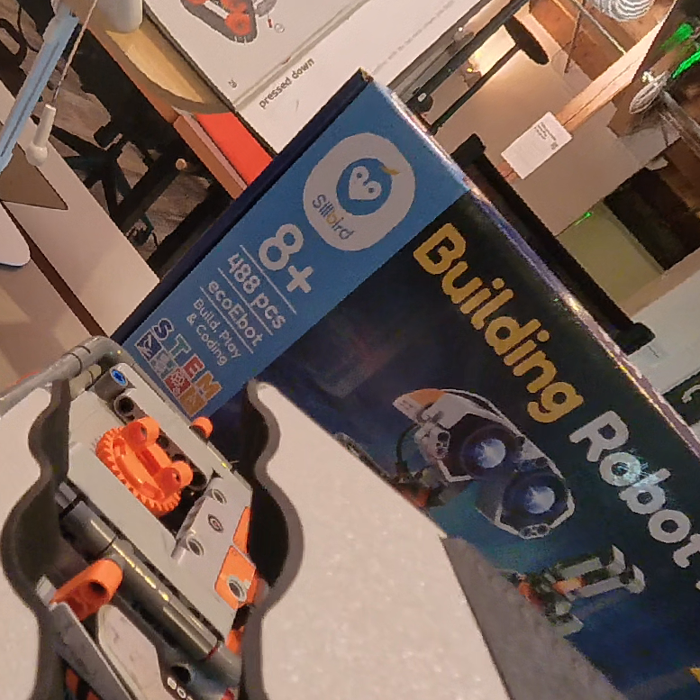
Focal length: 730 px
- closer one (the surface at (545,467), the surface at (400,697)): surface at (400,697)
- sensor-to-surface at (462,261) distance (cm): 32.3
- 3D dist the surface at (545,467) to the surface at (626,331) (cm): 105.3
- depth to the surface at (626,331) (cm): 132.0
- relative depth the surface at (59,301) wrt the surface at (253,368) (cm): 12.3
- lens-to-surface at (456,317) distance (cm): 32.5
- the surface at (59,301) → the surface at (462,261) length (cm): 27.9
